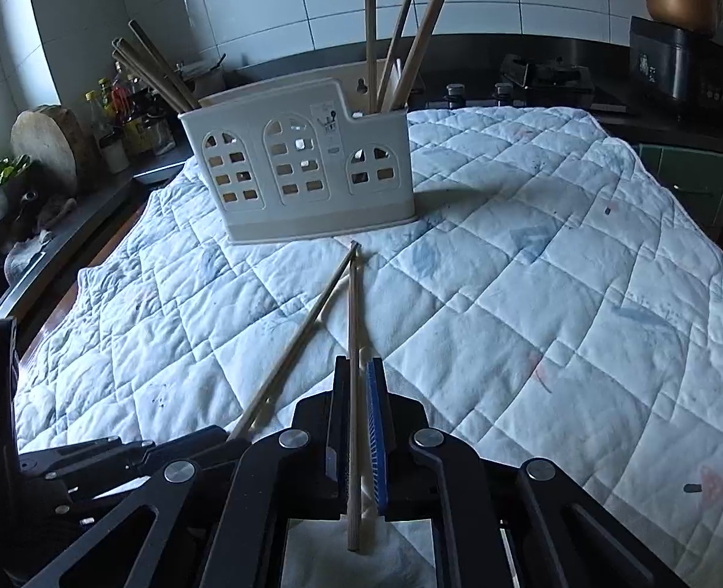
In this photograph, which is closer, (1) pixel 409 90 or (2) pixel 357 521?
(2) pixel 357 521

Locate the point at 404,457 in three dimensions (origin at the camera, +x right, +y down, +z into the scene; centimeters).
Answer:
(1.1, 4.0, 8.2)

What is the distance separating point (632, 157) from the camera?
360 mm

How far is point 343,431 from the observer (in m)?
0.089

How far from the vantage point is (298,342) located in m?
0.247

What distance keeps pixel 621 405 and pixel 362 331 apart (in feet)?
0.581

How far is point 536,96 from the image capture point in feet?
2.171

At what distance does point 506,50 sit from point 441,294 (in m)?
1.021

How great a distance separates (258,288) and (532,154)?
36.3 cm

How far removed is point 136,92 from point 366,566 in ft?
3.523

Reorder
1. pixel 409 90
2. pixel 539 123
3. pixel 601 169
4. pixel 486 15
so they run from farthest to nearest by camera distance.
pixel 486 15 → pixel 539 123 → pixel 601 169 → pixel 409 90

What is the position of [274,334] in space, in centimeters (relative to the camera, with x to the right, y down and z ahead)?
(-6.3, 2.9, 25.6)

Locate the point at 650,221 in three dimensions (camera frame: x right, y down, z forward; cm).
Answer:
(29.2, -6.8, 27.6)

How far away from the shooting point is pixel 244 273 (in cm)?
31.8

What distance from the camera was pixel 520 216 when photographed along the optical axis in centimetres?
31.5

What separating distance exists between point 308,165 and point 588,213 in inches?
10.61

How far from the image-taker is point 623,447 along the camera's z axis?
0.150 meters

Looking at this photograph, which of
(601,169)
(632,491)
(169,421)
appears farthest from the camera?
(601,169)

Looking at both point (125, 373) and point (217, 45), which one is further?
point (217, 45)

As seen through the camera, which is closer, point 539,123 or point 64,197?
point 539,123

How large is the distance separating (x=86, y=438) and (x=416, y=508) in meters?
0.266

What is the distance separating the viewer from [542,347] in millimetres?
212

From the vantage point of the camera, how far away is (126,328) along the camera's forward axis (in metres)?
0.292
